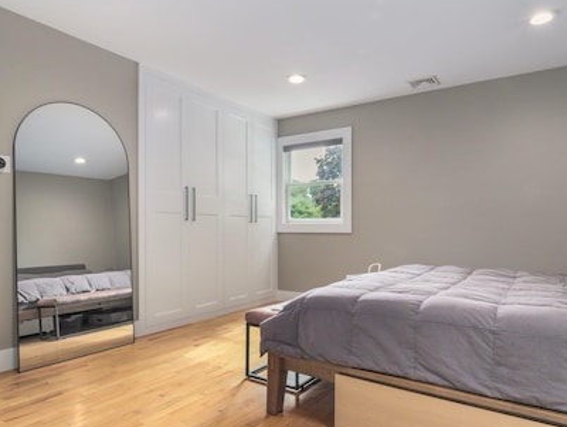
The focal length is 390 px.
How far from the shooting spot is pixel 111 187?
11.1ft

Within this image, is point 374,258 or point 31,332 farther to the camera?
point 374,258

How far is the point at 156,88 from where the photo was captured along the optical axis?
3.71 meters

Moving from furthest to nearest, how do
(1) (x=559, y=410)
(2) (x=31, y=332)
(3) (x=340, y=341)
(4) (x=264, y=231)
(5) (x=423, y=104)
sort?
(4) (x=264, y=231)
(5) (x=423, y=104)
(2) (x=31, y=332)
(3) (x=340, y=341)
(1) (x=559, y=410)

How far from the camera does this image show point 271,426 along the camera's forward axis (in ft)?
6.23

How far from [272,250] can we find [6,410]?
3408 mm

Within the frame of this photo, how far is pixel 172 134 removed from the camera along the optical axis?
151 inches

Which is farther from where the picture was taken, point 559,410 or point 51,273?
point 51,273

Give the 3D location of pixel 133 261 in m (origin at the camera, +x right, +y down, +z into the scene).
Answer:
(-1.33, 0.44, 3.47)

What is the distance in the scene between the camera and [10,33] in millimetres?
2780

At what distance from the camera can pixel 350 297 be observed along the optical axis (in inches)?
73.8

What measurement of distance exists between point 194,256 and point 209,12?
2.29 meters

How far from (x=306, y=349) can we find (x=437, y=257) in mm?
2578

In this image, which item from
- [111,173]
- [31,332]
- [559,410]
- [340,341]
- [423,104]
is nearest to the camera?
[559,410]

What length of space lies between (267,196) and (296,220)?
509 mm

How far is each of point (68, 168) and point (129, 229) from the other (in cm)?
68

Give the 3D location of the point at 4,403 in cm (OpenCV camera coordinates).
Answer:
(-156, 107, 215)

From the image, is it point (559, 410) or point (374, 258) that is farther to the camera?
point (374, 258)

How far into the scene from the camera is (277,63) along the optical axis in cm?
347

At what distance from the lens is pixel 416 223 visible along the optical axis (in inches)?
164

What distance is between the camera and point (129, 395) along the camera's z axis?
2269 mm

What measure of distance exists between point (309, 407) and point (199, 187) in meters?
2.64

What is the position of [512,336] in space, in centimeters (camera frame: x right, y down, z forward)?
(88, 47, 143)
